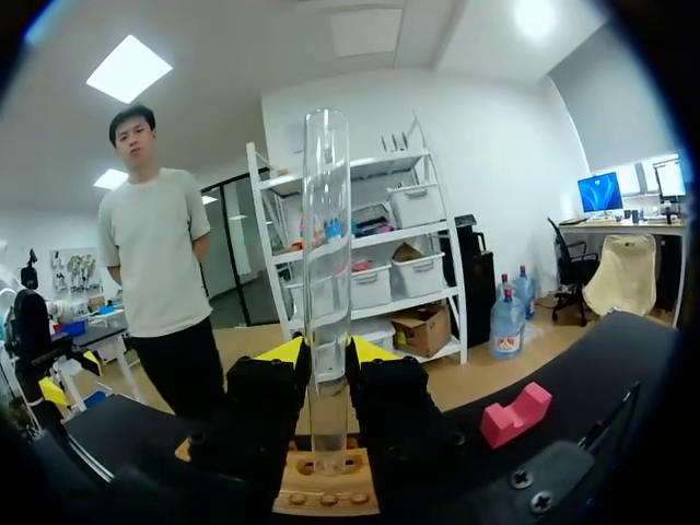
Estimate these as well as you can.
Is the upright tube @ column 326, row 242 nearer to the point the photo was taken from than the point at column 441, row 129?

Yes

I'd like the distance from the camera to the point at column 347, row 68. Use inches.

62.8

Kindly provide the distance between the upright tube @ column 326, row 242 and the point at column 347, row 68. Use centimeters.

226.2

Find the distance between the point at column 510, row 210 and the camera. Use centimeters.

159.2

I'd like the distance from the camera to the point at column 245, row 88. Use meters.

1.640

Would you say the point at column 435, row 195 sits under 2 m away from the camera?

Yes

